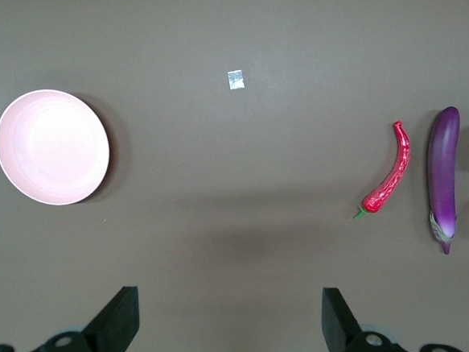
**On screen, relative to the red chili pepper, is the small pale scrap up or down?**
up

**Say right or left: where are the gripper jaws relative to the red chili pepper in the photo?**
left

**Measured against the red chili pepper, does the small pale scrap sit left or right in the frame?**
left

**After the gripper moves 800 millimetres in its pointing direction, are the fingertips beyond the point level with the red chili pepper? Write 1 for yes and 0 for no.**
1

